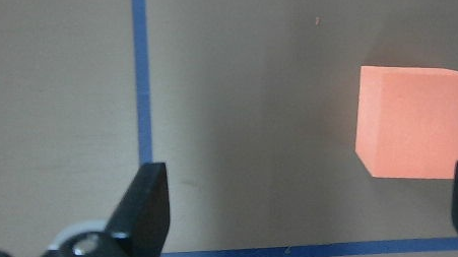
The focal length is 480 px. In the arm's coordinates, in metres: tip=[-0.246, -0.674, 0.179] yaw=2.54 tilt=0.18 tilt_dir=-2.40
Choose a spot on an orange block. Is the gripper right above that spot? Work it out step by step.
Orange block: pixel (416, 111)
Going straight down, the gripper lands at: (287, 105)
Offset right in the picture ~ 0.076 m
Offset up in the picture ~ 0.002 m
Picture right, in the arm's axes = (cos(yaw), sin(yaw)) = (cos(2.54), sin(2.54)) = (-0.824, 0.566)
Picture up, in the arm's axes = (-sin(yaw), cos(yaw)) = (-0.566, -0.824)
Move = offset right * picture right + offset up * picture up = 0.076 * (-0.824, 0.566) + 0.002 * (-0.566, -0.824) = (-0.064, 0.041) m
Goal = tip + move = (-0.246, -0.674) + (-0.064, 0.041) = (-0.310, -0.633) m
Distance to move = sqrt((-0.064)**2 + 0.041**2) = 0.076 m
Lined up (within 0.02 m)? 0.076 >= 0.02, so no
